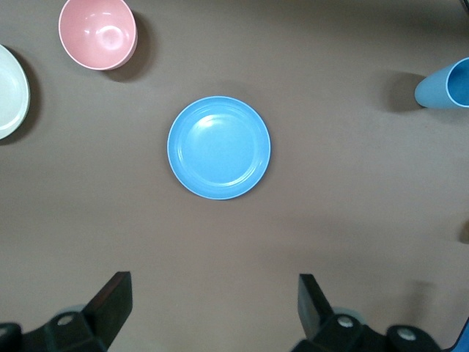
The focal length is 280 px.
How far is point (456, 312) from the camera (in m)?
0.609
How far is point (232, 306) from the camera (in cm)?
61.2
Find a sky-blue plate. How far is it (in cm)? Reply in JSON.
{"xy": [219, 147], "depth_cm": 56.1}
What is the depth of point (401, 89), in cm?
55.0
